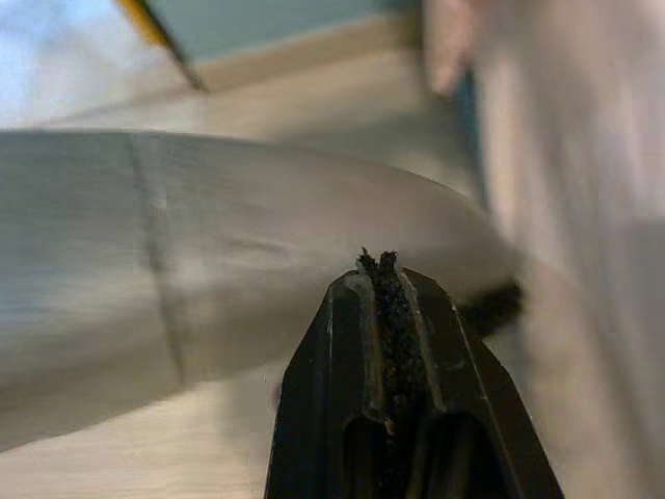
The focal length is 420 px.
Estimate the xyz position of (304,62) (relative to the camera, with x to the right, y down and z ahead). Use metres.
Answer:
(-0.057, -0.387, 0.876)

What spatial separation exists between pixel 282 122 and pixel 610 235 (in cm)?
71.6

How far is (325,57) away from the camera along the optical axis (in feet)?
2.859

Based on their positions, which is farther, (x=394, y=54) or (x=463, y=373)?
(x=394, y=54)

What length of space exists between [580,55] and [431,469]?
9.26 inches

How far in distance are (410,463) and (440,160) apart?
0.749 m

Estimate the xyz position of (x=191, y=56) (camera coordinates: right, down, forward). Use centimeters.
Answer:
(-30.2, -41.0, 89.5)

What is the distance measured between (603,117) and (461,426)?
19.9 cm

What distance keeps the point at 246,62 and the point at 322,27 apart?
0.185 metres

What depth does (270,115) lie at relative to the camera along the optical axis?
839 millimetres

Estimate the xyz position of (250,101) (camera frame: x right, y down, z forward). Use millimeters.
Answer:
(-167, -300, 861)

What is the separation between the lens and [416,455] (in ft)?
0.203

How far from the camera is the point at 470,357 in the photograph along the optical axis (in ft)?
0.223

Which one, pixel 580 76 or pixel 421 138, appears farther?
pixel 421 138

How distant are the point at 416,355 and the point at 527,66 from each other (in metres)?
0.271

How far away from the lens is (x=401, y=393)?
0.212ft

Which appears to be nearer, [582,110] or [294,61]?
[582,110]

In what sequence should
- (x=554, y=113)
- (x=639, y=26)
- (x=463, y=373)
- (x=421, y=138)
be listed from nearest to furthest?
1. (x=463, y=373)
2. (x=639, y=26)
3. (x=554, y=113)
4. (x=421, y=138)

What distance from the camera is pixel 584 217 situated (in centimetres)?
22.2

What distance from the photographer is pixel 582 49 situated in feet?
0.706

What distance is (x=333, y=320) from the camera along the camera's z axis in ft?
0.242

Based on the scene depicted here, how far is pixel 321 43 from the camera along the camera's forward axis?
2.854 ft

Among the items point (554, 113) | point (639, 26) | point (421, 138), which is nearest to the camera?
point (639, 26)
